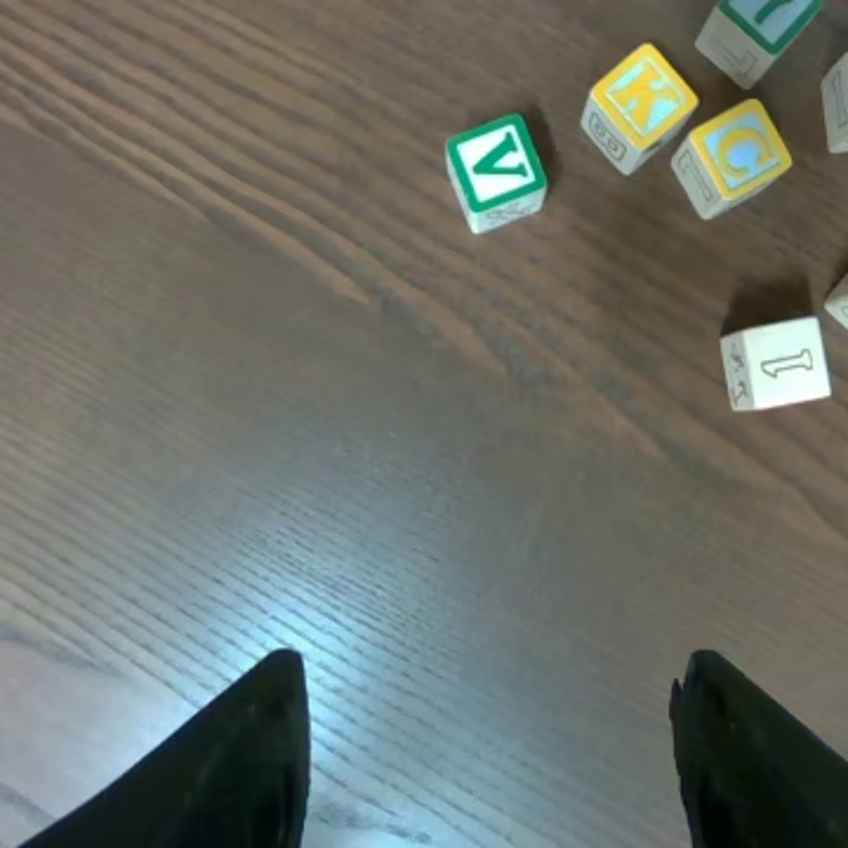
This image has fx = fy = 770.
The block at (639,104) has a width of 39 millimetres.
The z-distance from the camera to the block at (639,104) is 282 millimetres.
